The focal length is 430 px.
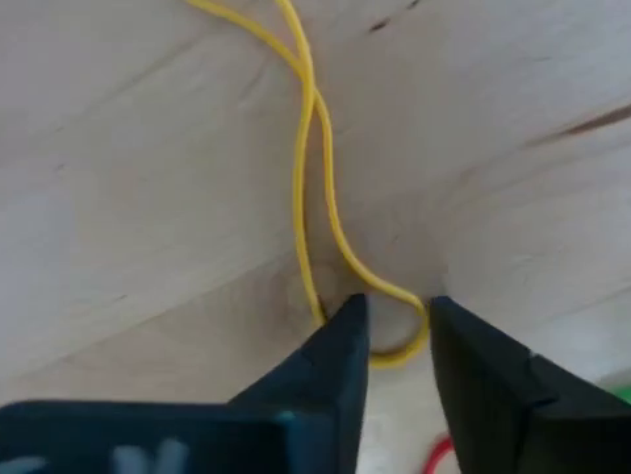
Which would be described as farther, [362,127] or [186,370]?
[186,370]

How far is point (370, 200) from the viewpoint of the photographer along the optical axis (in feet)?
0.29

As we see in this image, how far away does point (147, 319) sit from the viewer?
0.344 feet

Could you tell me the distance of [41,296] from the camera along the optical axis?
0.344ft

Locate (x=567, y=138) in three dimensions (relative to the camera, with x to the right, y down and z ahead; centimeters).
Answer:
(4.8, -1.9, 7.8)

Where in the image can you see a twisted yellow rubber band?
[310,145]

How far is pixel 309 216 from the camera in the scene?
9.0 centimetres

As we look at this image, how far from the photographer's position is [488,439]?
0.07 m

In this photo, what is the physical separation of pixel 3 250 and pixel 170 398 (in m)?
0.05

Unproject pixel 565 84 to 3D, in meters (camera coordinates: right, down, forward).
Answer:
(0.046, -0.028, 0.074)

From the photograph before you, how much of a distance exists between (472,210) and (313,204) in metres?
0.03

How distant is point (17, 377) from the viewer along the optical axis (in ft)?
0.38

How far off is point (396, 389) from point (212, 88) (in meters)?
0.08

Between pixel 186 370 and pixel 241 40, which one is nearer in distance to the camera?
pixel 241 40

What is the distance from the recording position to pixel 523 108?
7.7cm

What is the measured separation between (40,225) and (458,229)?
9.0 centimetres

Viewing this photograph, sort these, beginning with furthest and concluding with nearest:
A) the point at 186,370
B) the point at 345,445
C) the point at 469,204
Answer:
the point at 186,370, the point at 469,204, the point at 345,445

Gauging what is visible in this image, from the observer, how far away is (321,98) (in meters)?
0.08
